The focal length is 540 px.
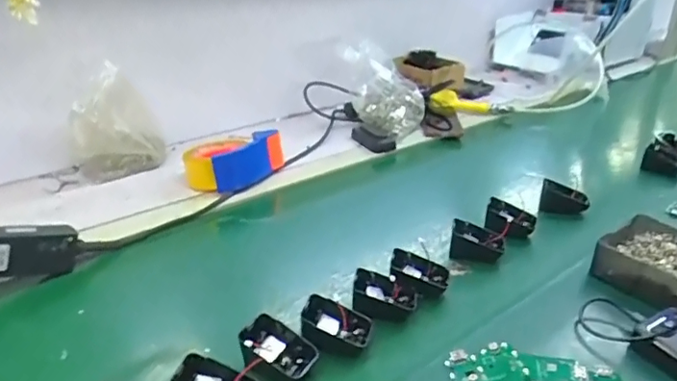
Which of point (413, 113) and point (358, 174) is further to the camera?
point (413, 113)

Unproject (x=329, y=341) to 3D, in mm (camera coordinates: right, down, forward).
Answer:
(-9, 140, 506)

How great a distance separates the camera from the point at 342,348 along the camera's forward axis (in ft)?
1.66

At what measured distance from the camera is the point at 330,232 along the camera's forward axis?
1014mm

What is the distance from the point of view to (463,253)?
0.67m

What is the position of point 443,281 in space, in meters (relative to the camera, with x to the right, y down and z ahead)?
(0.118, 0.102, 0.608)

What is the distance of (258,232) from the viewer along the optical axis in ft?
2.63

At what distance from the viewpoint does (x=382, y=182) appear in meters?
1.06

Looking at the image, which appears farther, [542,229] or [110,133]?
[110,133]

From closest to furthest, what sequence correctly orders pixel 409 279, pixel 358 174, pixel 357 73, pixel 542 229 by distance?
pixel 409 279 → pixel 542 229 → pixel 358 174 → pixel 357 73

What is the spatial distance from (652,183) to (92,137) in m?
0.94

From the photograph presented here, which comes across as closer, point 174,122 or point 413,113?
point 413,113

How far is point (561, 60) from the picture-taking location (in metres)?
1.58

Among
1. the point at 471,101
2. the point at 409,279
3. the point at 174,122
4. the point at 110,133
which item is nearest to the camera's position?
the point at 409,279

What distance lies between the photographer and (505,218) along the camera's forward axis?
0.72m

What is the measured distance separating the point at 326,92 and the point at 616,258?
2.394 feet

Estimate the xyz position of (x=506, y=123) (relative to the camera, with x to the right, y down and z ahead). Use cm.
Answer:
(37.4, -14.9, 120.9)

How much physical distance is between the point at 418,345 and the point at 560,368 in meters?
0.13

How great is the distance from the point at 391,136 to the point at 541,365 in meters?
0.60

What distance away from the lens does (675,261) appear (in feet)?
2.08

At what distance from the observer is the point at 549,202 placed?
2.611 ft

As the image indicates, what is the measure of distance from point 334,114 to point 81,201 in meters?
0.54

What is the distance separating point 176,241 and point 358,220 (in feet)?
1.30
